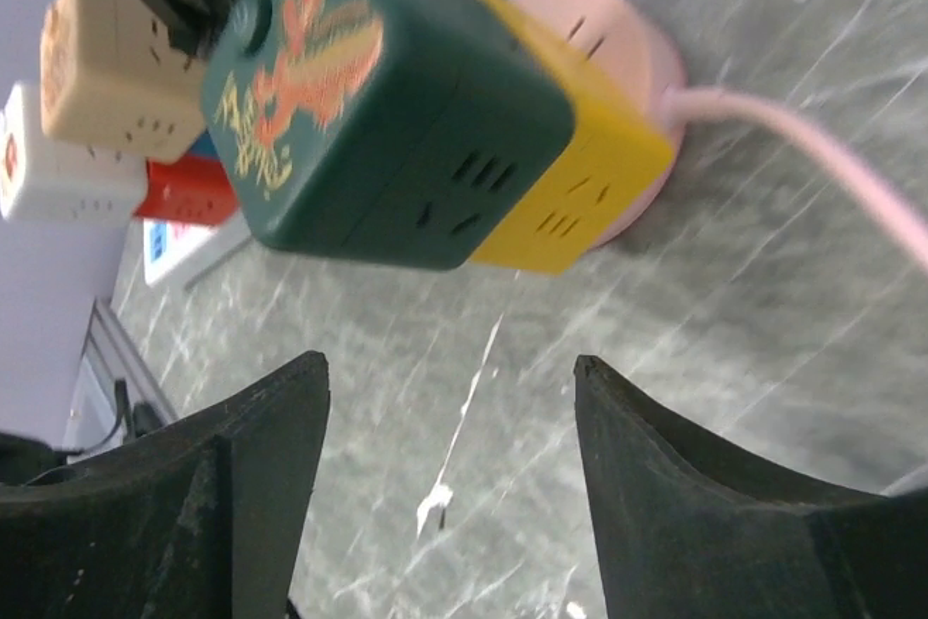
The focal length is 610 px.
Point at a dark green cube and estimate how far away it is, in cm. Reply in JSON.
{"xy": [389, 116], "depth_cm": 10.6}
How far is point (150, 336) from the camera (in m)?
0.558
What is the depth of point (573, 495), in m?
0.233
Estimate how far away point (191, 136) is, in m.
0.294
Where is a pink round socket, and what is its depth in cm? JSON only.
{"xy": [573, 3], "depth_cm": 21.9}
